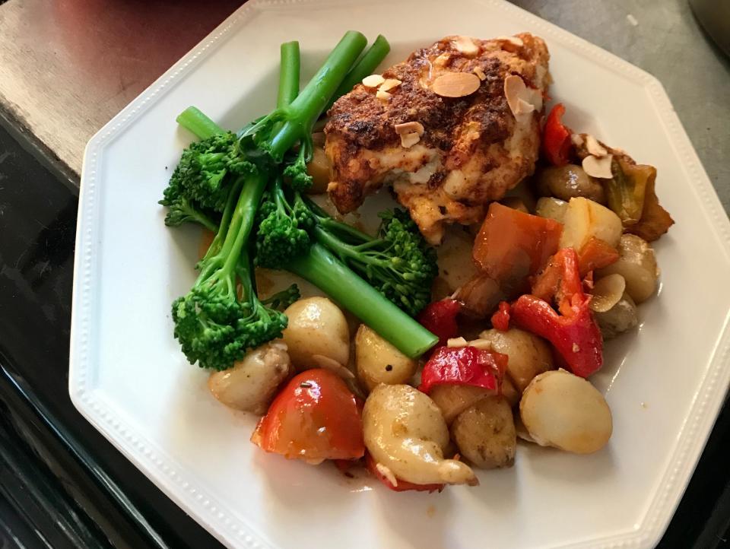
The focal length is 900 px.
What is the longest measurement of the sliced almond near [456, 84]? Use a full sentence. -> Based on the photo, the length of the sliced almond near [456, 84] is estimated at 2.1 centimetres.
Any idea how wide the roasted red pepper near [566, 322] is? Use a full sentence. -> To fit around the roasted red pepper near [566, 322], the fingers should spread 2.7 centimetres.
How wide is the sliced almond near [456, 84] where the fingers would close on it? Use a full sentence. -> The sliced almond near [456, 84] is approximately 1.0 centimetres in width.
Does the roasted potato near [410, 437] fit in 2 centimetres of space side to side? Answer yes or no. -> no
I'm wondering whether the chicken breast is less wide than 6 centimetres. Answer yes or no. -> no
Compute the real length of the chicken breast. Use a full sentence. -> In real life, the chicken breast is about 10.4 centimetres long.
